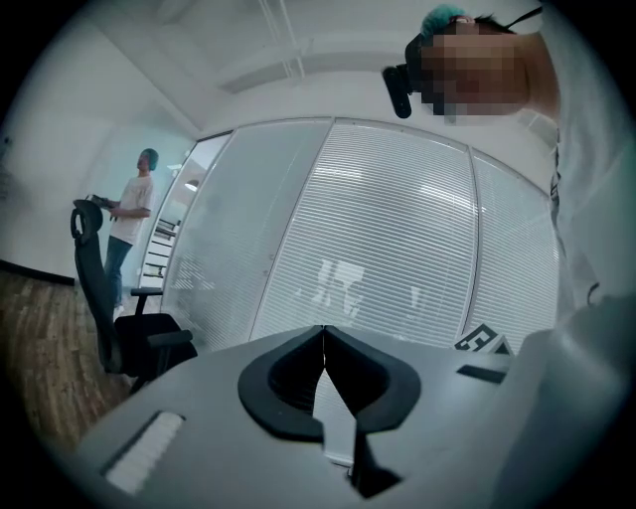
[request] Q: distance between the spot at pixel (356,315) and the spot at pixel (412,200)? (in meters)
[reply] 0.710 metres
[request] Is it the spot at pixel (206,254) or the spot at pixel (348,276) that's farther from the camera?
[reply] the spot at pixel (206,254)
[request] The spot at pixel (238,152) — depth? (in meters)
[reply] 1.188 metres
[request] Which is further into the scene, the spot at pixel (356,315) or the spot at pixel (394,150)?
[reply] the spot at pixel (394,150)
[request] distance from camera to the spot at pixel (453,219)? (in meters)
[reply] 0.681 metres
